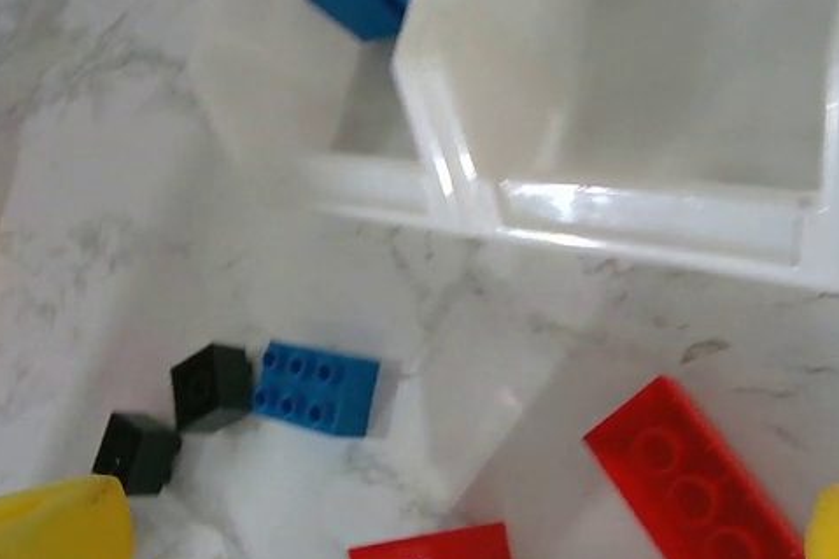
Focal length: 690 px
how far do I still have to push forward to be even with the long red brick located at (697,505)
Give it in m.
0.075

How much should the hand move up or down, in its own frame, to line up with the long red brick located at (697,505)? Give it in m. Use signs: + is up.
-0.072

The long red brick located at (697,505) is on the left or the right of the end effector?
right

